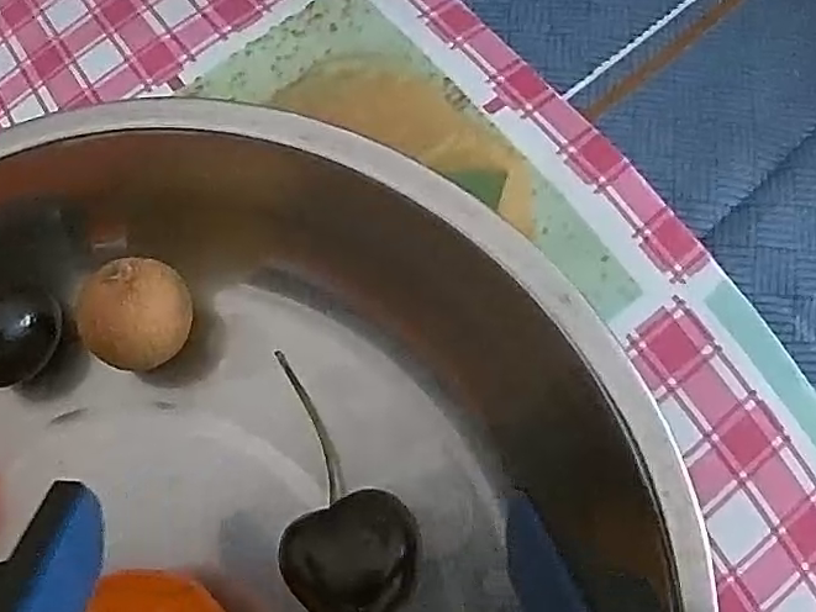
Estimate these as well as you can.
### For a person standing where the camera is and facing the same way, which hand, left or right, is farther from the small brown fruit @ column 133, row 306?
right

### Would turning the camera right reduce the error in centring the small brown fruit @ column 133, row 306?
no

